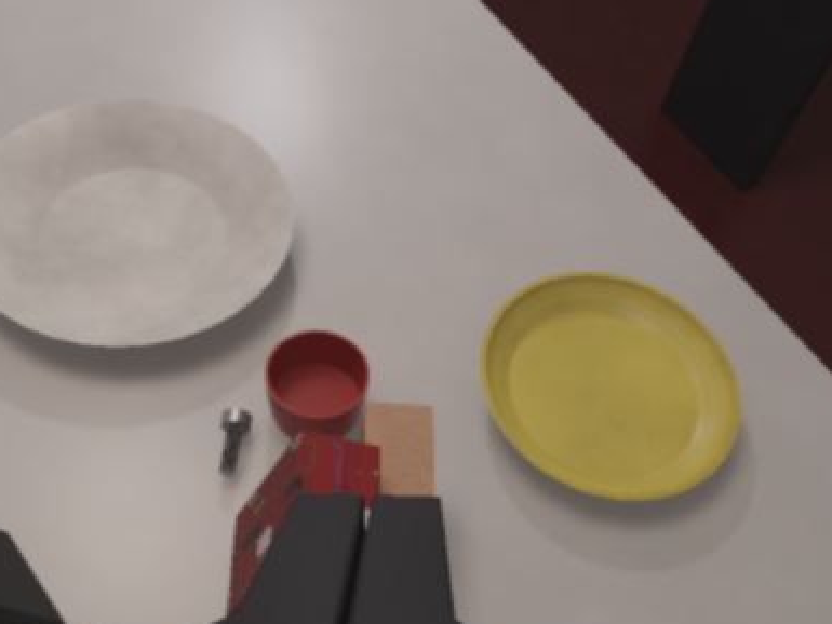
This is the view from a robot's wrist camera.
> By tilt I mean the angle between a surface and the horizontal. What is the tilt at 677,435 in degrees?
1
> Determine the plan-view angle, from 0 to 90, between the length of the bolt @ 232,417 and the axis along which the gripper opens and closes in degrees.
89
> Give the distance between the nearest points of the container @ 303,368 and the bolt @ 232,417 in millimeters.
10
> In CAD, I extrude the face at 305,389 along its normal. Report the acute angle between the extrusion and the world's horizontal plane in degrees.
90
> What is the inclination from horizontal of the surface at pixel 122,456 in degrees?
0
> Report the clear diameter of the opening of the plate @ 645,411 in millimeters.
141
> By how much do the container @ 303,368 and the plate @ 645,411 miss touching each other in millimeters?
61
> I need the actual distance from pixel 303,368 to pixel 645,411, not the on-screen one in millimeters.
190
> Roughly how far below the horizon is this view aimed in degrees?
53
